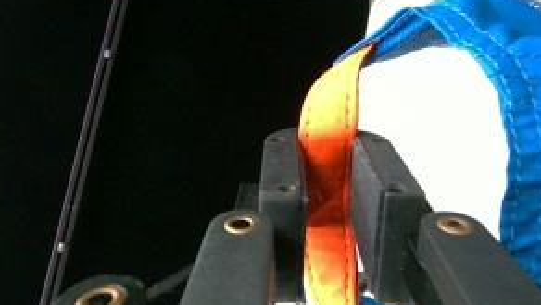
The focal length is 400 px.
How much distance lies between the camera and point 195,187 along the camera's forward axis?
1.269m

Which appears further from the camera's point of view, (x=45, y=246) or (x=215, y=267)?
(x=45, y=246)

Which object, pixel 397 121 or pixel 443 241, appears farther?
pixel 397 121

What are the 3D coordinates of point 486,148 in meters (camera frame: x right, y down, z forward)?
(0.235, -0.004, 0.427)

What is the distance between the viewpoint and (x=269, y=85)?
4.472 feet

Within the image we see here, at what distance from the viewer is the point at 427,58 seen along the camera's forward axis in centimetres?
53.4

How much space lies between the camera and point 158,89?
120.5cm

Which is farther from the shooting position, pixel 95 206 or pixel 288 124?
pixel 288 124

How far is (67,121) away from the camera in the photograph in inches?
43.11

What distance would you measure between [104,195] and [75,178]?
0.300 feet

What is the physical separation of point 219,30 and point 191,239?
665 mm

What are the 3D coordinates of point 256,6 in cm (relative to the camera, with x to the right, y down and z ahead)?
(-4.5, -49.1, 133.4)

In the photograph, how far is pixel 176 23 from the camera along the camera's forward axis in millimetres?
1221

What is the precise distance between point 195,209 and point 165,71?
43.4 cm

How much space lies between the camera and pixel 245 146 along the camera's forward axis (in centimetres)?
133.4

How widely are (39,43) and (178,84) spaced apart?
37.3 centimetres

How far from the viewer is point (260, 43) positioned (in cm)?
134.5

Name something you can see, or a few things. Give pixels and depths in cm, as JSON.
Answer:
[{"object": "orange strap", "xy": [327, 193], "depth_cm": 12.3}]
